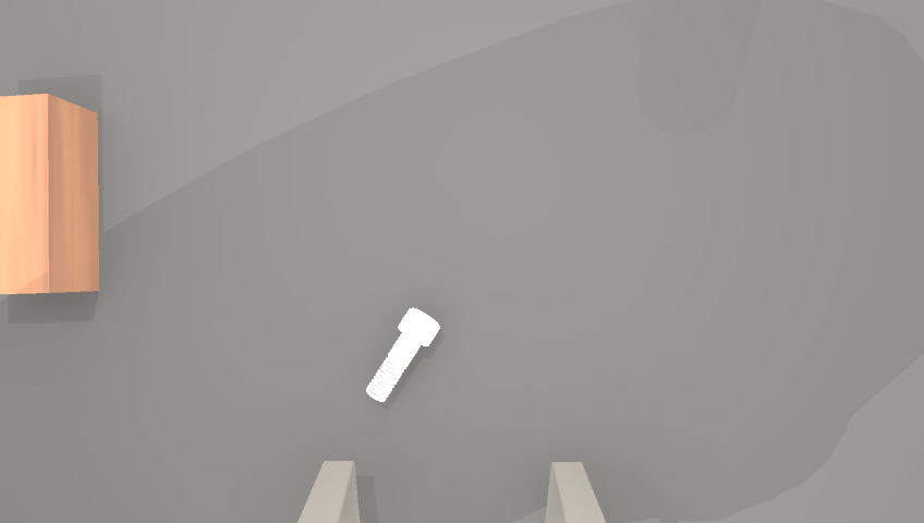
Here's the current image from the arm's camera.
### What is the remaining forward travel for the fingers to reach the block at (48, 196), in cm? Just the number.
3.2

### Alignment to the spot at pixel (258, 354), two components please: lateral and vertical. Give it in cm. Just the number. Count left and up as positive.
[+5.3, +2.4]

### Determine how far the end effector tips are from the bolt at (402, 352). Give it in cm. Just the number.
3.7

### Am I closer to the spot at pixel (775, 251) or to the spot at pixel (112, 21)?
spot at pixel (775, 251)

### How far past the fingertips, in the pointing direction, is the spot at pixel (258, 354), in cm? Just the number.
2.5

### Is the tool tip left of the block at (48, 196)? Write 1 for yes and 0 for no.
0

### Up or down relative to the camera picture to get the arm pointing at the block at (48, 196)?
up

